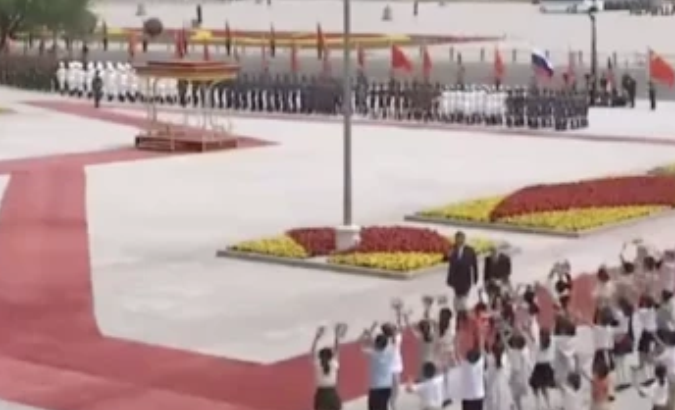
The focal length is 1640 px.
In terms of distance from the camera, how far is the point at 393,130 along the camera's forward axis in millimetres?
40402

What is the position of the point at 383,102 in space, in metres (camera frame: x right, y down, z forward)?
(1.23, -2.73, 43.86)

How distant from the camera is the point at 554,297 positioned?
17.8m

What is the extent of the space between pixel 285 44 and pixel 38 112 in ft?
106

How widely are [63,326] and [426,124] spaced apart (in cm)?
2424

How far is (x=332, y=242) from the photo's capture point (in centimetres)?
2272

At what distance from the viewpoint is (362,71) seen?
5313 cm

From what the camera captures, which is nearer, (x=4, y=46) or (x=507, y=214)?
(x=507, y=214)

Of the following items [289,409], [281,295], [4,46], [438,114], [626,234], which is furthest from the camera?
[4,46]

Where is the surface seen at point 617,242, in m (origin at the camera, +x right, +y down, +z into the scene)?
(4.06, 0.55, 23.62)

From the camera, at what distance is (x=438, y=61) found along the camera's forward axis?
226 feet

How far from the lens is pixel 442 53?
74060mm

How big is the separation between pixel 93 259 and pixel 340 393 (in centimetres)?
809

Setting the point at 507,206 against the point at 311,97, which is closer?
the point at 507,206

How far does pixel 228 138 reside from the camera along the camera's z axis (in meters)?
37.0

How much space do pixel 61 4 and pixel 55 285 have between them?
4048 centimetres

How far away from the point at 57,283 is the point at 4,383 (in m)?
4.99

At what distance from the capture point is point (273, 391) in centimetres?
1568

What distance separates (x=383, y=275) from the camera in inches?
836

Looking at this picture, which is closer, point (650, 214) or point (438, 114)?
point (650, 214)

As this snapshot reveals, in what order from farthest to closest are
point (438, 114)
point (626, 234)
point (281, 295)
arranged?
point (438, 114)
point (626, 234)
point (281, 295)

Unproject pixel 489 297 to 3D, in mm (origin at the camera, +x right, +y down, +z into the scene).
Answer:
(1634, 993, 17574)

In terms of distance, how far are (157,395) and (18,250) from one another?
28.2 ft
